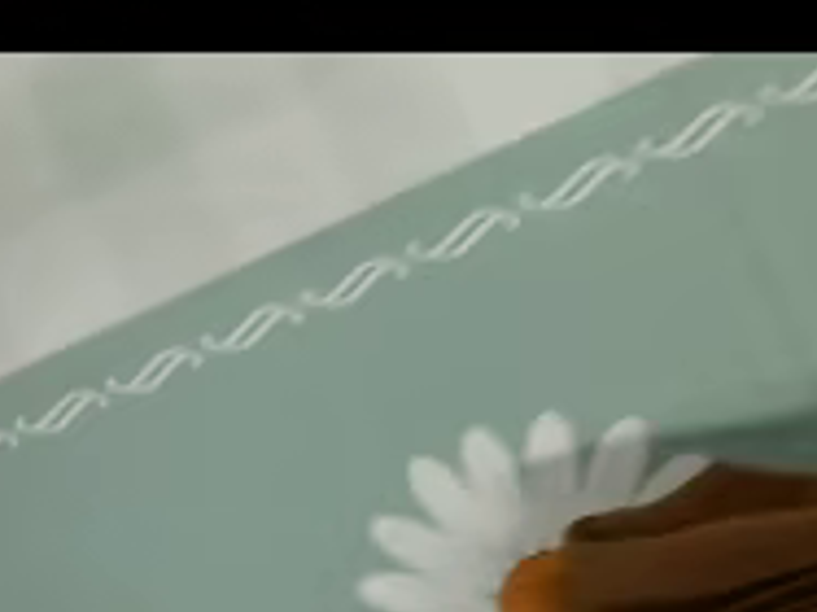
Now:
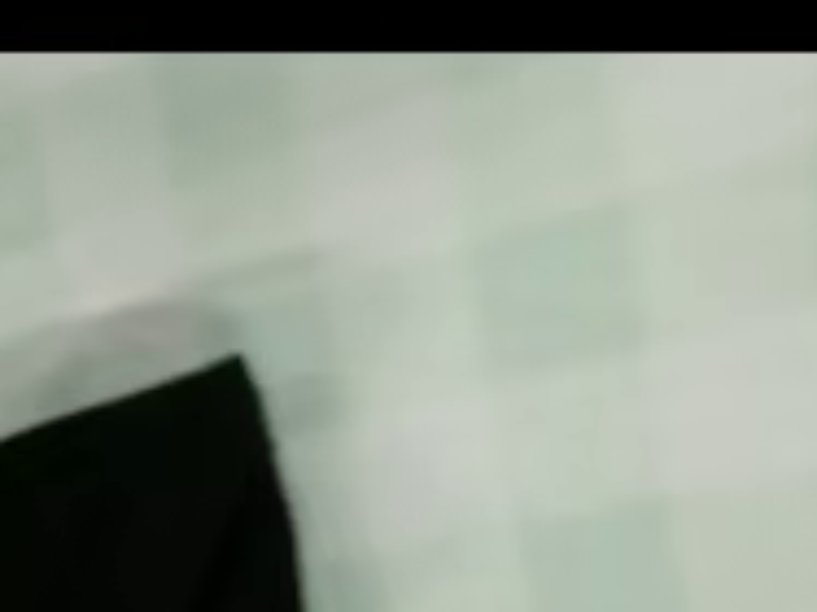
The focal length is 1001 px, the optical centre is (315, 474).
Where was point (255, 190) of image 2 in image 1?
out of view
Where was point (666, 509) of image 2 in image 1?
out of view
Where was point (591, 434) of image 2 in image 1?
out of view
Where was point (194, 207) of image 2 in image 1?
out of view
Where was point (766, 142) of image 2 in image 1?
out of view
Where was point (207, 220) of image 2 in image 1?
out of view
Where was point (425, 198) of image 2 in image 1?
out of view
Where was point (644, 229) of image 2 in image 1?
out of view
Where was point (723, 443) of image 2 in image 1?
out of view
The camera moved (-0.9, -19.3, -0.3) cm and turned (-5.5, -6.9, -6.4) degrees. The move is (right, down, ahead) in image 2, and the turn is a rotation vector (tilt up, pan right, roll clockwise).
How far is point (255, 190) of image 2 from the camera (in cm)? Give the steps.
Match in image 1: out of view, so can't triangulate
Estimated depth ≈ 28.5 cm
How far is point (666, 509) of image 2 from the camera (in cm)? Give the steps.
Match in image 1: out of view, so can't triangulate
Estimated depth ≈ 26.0 cm
